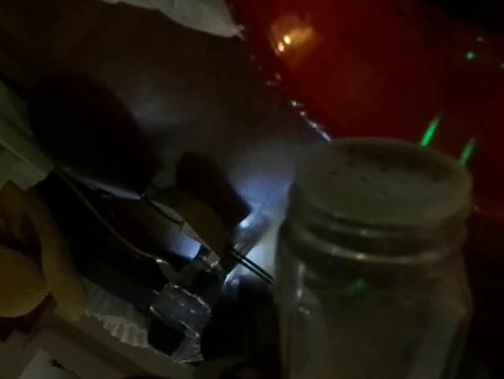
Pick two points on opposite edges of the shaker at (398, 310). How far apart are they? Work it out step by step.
Real span ≈ 4.4 cm
Edges: (277, 310), (470, 310)
Span in pixels = 470 − 277 = 193 px
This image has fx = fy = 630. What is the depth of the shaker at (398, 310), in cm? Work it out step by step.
Distance from the camera = focal length × real span / span in pixels = 630 × 4.4 / 193 = 14.4 cm
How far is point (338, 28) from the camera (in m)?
0.20
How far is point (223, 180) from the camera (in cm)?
43.0
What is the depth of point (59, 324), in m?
2.08
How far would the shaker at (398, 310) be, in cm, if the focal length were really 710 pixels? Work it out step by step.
Distance from the camera = focal length × real span / span in pixels = 710 × 4.4 / 193 = 16.2 cm
